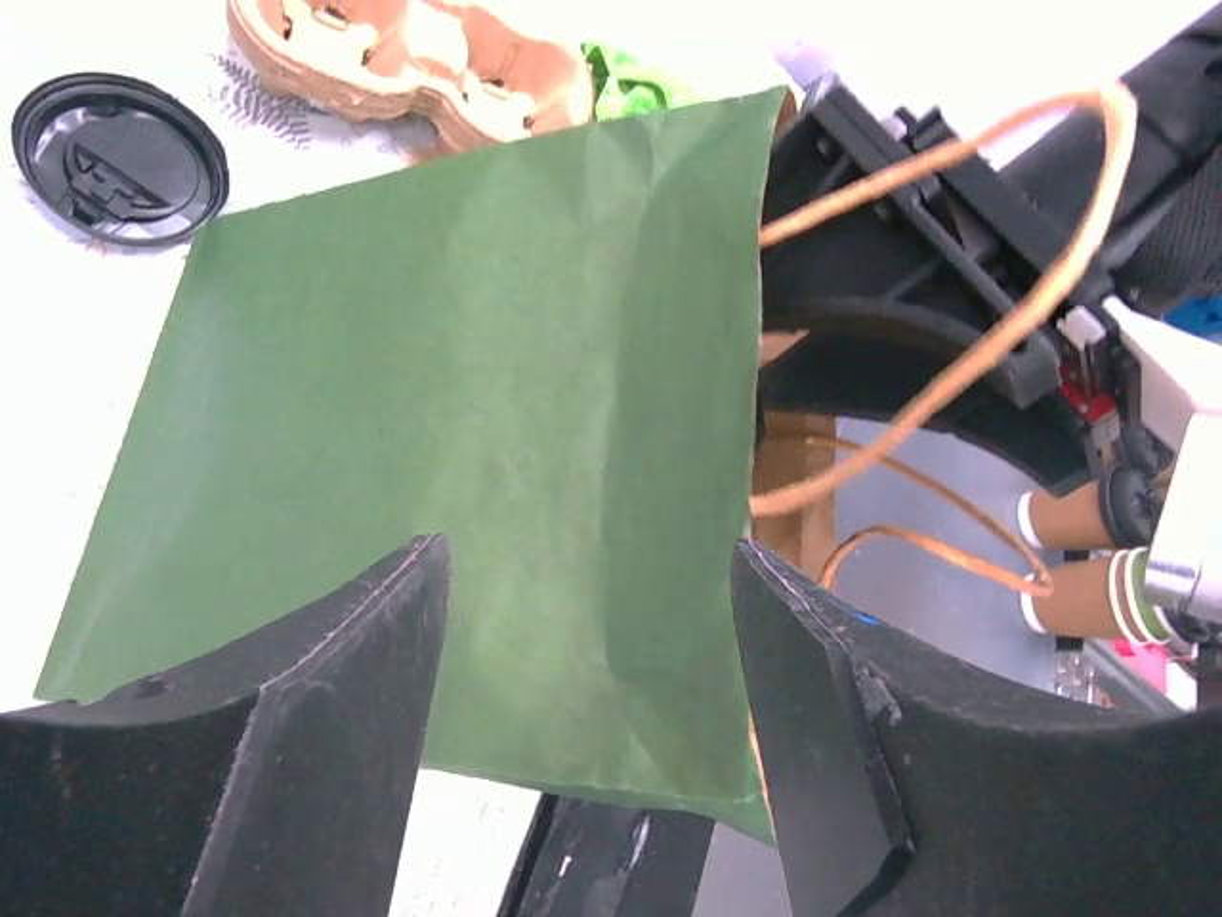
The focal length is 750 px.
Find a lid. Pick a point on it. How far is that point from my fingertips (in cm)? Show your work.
Where the fingertips would meet: pixel (589, 556), depth ~ 14.9 cm
Lid: pixel (125, 163), depth ~ 37.9 cm
Ahead = object depth - fingertip depth = 37.9 - 14.9 = 23.0 cm
Right of the fingertips ~ -24.0 cm
Down from the fingertips ~ -17.2 cm
Total distance = sqrt(ahead**2 + right**2 + down**2) = sqrt(23.0**2 + (-24.0)**2 + (-17.2)**2) = 37.4 cm
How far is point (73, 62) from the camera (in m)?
0.381
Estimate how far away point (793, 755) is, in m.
0.105
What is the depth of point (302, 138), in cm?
44.1
